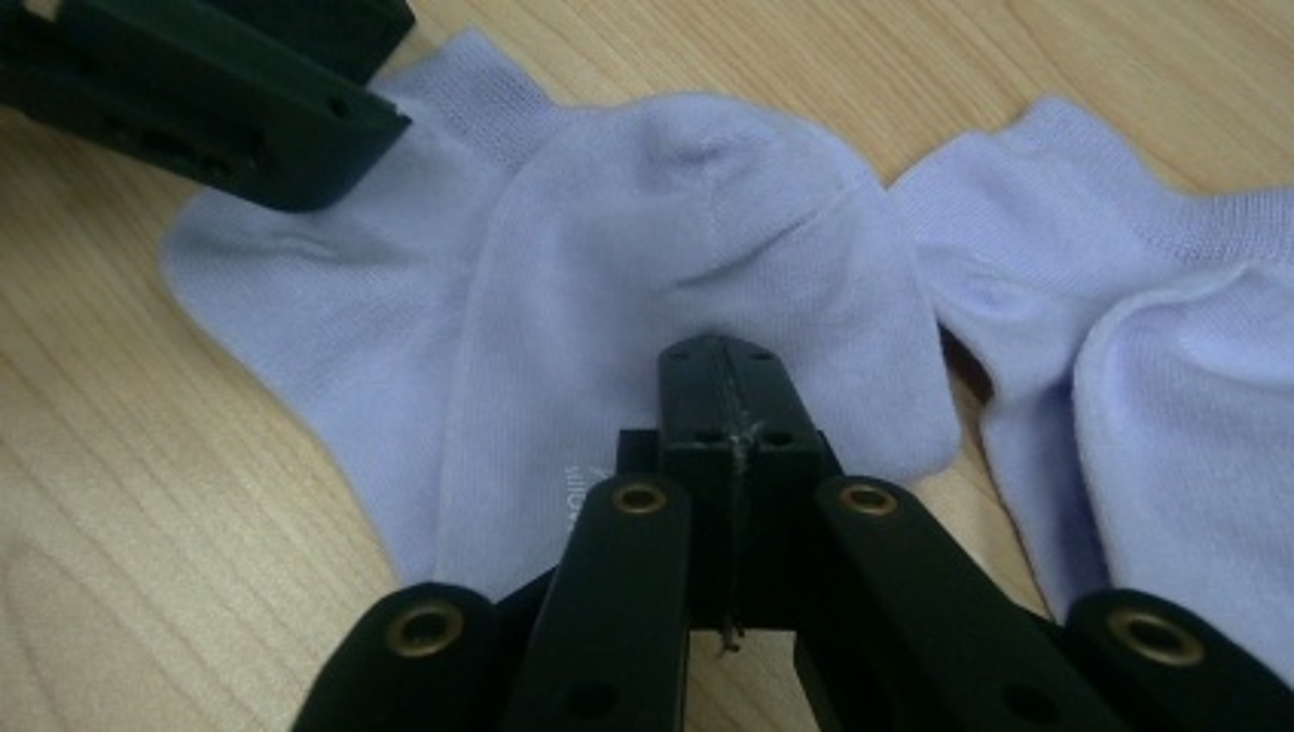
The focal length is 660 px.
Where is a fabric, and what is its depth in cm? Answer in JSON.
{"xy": [456, 312], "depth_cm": 11.2}
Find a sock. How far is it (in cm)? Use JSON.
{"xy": [1054, 227], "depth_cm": 13.2}
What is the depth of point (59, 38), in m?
0.082
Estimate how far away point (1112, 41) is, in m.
0.159
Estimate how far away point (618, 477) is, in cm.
7.3
